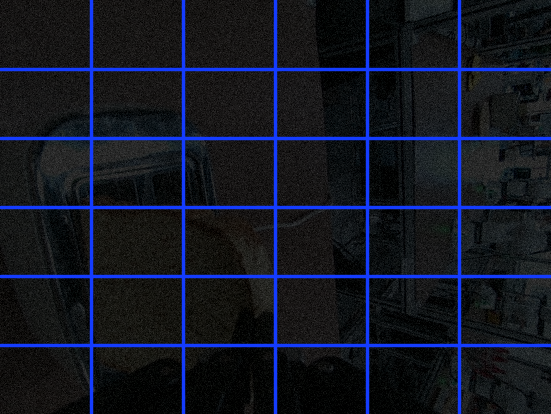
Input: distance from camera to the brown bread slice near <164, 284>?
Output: 7.0 in
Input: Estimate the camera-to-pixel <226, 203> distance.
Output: 22.8 in
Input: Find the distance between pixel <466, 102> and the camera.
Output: 75.9 in
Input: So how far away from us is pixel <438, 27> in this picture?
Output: 47.9 in
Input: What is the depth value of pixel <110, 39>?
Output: 16.2 in
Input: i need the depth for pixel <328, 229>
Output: 33.1 in
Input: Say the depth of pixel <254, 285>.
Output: 6.0 in
